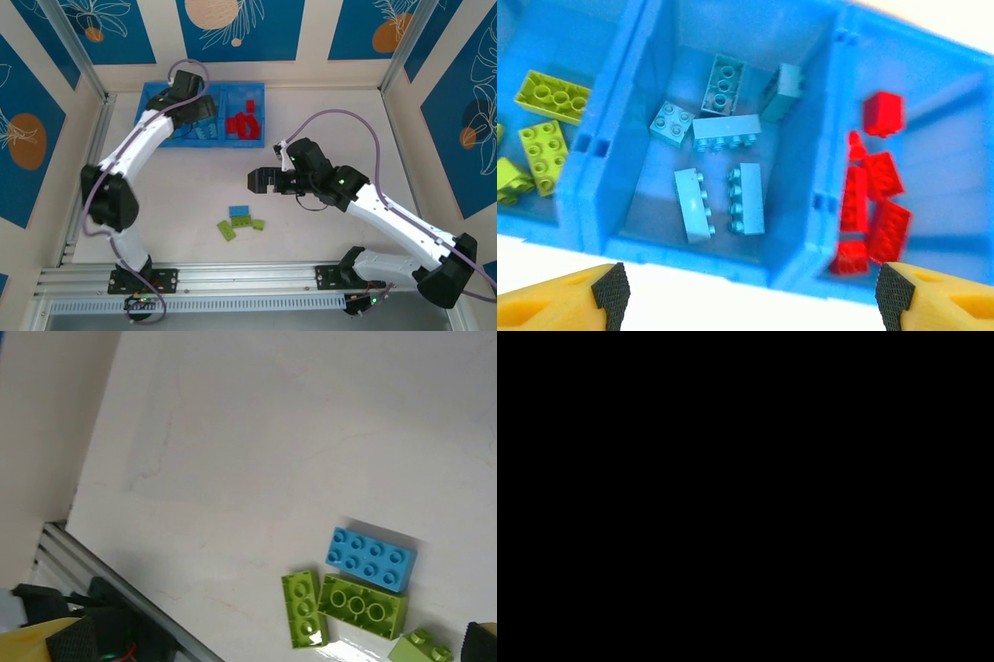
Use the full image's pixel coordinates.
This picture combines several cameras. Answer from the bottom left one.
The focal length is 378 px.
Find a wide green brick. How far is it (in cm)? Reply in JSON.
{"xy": [363, 606], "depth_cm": 28.3}
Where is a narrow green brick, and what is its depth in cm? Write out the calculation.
Position in the image: (304, 608)
Edge pixels: (299, 572), (311, 647)
Apparent size = √((311 - 299)² + (647 - 572)²) = 76 px
Physical size ≈ 6.4 cm
Distance = focal length · physical size / apparent size = 378 · 6.4 / 76 = 31.8 cm
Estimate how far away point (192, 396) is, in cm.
47.0
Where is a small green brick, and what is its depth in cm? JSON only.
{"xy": [420, 657], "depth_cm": 24.5}
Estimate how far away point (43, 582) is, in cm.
64.8
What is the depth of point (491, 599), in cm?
25.2
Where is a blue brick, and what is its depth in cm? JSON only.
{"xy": [371, 558], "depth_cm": 28.6}
